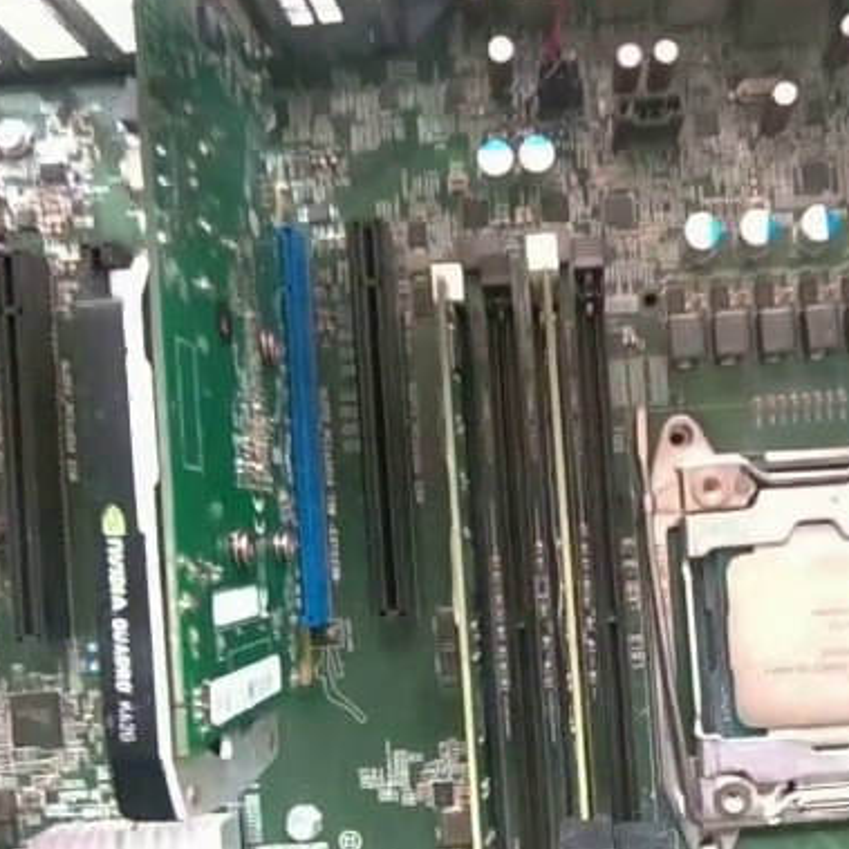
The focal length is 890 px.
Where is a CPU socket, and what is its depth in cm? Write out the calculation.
Location: (825, 677)
Edges: (814, 450), (835, 821)
Size in pixels = √((835 - 814)² + (821 - 450)²) = 372 px
Real size ≈ 8.4 cm
Distance = focal length · real size / size in pixels = 890 · 8.4 / 372 = 20.1 cm
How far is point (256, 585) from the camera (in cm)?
16.8
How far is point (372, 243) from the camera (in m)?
0.197
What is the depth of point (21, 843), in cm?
20.5
